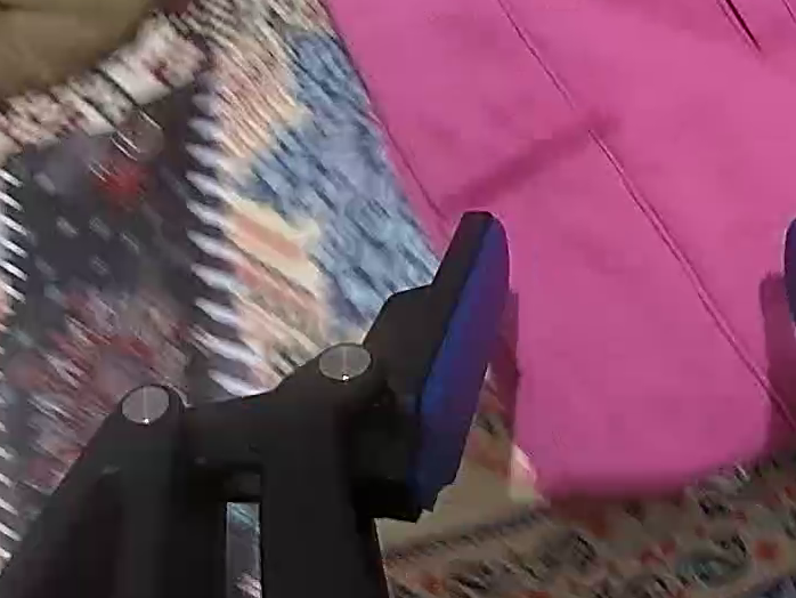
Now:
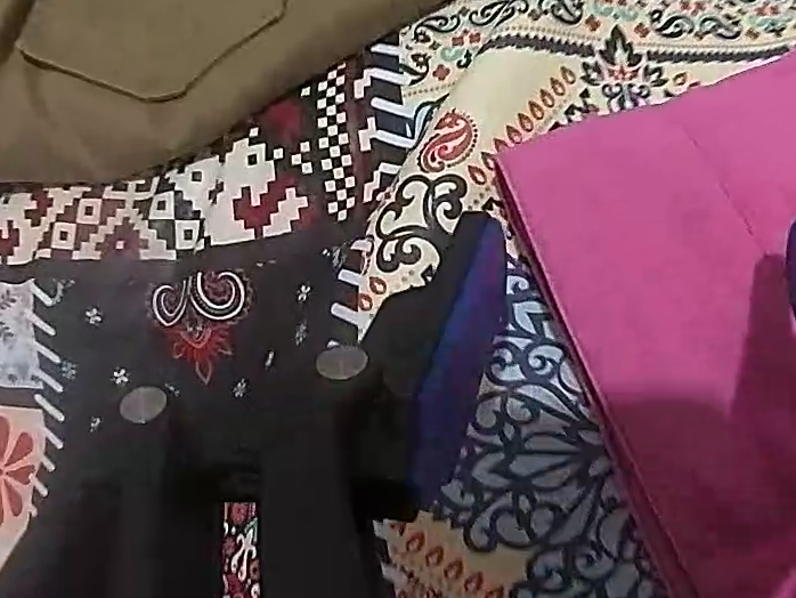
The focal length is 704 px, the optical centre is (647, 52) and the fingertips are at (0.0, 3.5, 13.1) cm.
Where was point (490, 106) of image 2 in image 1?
out of view
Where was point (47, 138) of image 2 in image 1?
[11, 60]
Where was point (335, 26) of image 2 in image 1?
out of view
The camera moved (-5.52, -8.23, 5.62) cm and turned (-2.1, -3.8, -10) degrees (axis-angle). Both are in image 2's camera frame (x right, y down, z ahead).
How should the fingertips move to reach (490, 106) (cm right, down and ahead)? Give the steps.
Same point in image 1: out of view, so can't triangulate
Estimated depth ~ 17.9 cm
Right of the camera = (x - centre x) * depth / focal length = (490 - 647) * 17.9 / 704 = -4.0 cm
Down from the camera = (y - centre y) * depth / focal length = (106 - 52) * 17.9 / 704 = 1.4 cm
From the fingertips = (right, down, depth) - fingertips = (-4.0, 1.4, 17.9) - (0.0, 3.5, 13.1) = (-4.0, -2.1, 4.8) cm
Between the fingers? no
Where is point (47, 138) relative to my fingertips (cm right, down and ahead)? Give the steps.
Same point in image 1: (11, 60)
Lens distortion: too large to triangulate
Estimated depth ~ 17.4 cm
Right of the camera ~ -20.6 cm
Down from the camera ~ 3.0 cm
From the fingertips = (right, down, depth) - fingertips = (-20.6, 3.0, 17.4) - (0.0, 3.5, 13.1) = (-20.6, -0.5, 4.3) cm
Between the fingers? no
